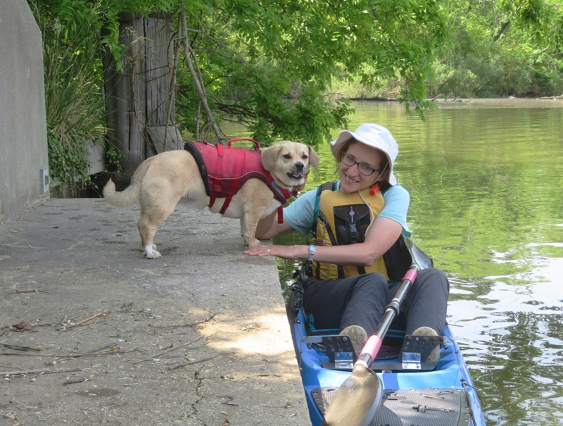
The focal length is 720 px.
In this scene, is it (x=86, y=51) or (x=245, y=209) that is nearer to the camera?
(x=245, y=209)

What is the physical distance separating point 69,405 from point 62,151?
630cm

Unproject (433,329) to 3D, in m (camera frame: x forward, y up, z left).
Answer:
(3.85, -0.62, -0.81)

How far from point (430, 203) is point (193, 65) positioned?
4.44m

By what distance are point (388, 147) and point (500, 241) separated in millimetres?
5423

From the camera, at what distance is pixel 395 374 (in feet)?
12.0

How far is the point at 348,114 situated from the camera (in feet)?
39.1

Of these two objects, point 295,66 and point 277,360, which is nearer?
point 277,360

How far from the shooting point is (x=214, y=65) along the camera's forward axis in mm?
11875

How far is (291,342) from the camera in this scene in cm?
365

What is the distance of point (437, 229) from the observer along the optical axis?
10070 mm

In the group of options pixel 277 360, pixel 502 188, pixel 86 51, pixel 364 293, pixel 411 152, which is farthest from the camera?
pixel 411 152

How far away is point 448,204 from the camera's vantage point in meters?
11.8

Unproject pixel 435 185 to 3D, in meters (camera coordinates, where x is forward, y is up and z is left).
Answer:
(13.72, 0.52, -2.94)

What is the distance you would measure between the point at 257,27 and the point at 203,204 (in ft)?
14.5

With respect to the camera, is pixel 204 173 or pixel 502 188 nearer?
pixel 204 173

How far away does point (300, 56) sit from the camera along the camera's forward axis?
36.8 feet

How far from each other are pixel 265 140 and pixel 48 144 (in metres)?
3.58

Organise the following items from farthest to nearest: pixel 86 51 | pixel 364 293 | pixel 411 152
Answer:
pixel 411 152 > pixel 86 51 > pixel 364 293

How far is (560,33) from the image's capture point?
36.7 ft

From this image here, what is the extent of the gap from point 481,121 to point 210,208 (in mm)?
26722

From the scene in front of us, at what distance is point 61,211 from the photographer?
727 centimetres

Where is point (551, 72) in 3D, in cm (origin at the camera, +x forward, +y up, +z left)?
(5712, 1116, -2140)
